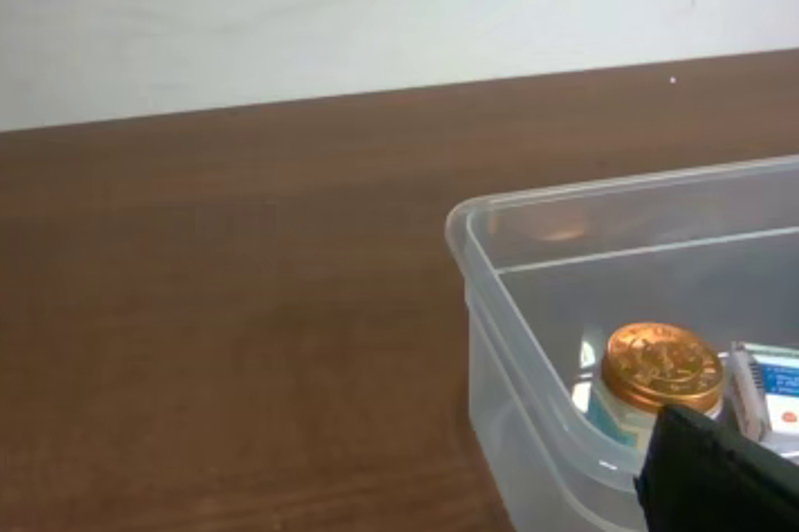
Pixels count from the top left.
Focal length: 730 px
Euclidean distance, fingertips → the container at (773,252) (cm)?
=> 29.4 cm
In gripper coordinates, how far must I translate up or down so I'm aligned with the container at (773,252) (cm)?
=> down: 8.8 cm
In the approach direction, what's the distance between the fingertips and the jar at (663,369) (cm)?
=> 13.4 cm
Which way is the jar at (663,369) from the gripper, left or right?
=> right
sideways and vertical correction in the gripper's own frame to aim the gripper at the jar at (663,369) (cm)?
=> right: 13.1 cm / down: 10.0 cm
